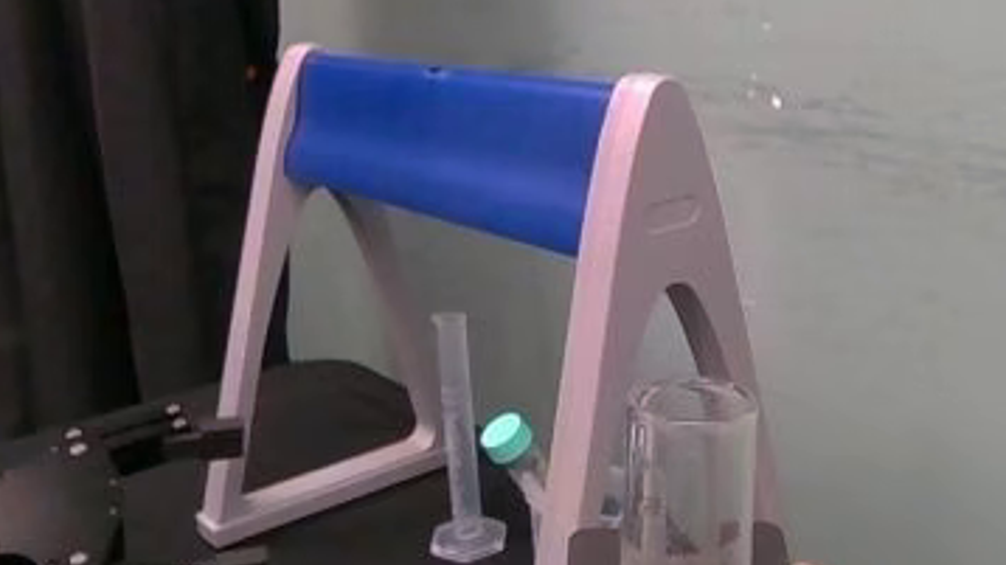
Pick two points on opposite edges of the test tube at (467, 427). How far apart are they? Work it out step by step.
Real size ≈ 11.9 cm
Opposite edges: (467, 344), (467, 563)
Size in pixels = 563 − 344 = 219 px
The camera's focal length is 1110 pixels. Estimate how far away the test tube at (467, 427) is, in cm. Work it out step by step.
Distance = focal length × real size ÷ size in pixels = 1110 × 11.9 ÷ 219 = 60.3 cm
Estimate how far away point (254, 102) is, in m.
1.02
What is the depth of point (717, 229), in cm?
44.0
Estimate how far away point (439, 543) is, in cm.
60.9
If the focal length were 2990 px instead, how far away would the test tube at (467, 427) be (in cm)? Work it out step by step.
Distance = focal length × real size ÷ size in pixels = 2990 × 11.9 ÷ 219 = 162.5 cm
